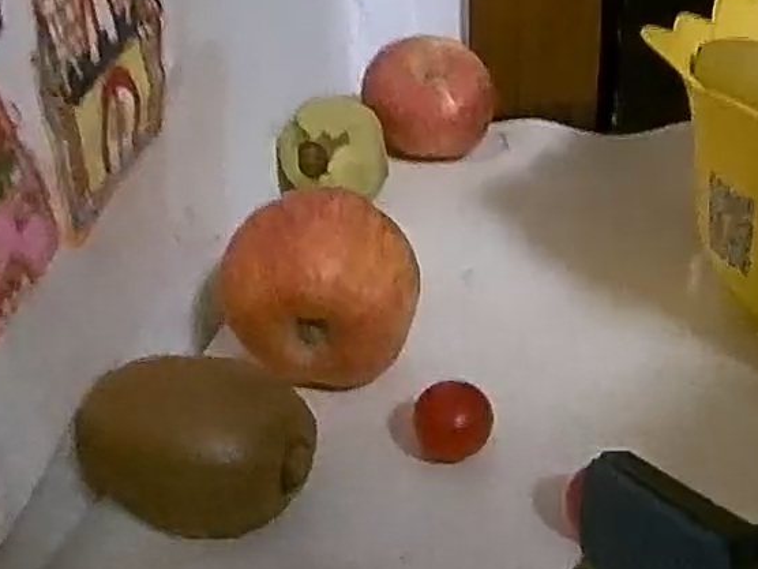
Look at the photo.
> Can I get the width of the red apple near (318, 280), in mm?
I'd estimate 65 mm.
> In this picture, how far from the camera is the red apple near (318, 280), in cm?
Somewhere near 31.3 cm.
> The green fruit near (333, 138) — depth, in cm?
44.5 cm, roughly.
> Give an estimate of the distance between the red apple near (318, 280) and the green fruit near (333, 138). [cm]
Looks like 14.3 cm.
